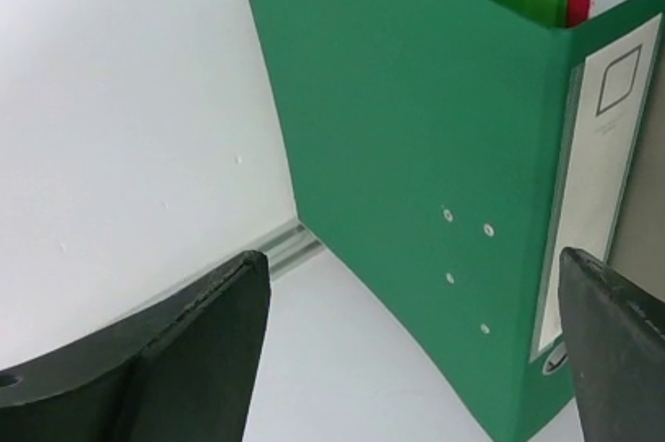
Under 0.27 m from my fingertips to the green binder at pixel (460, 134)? Yes.
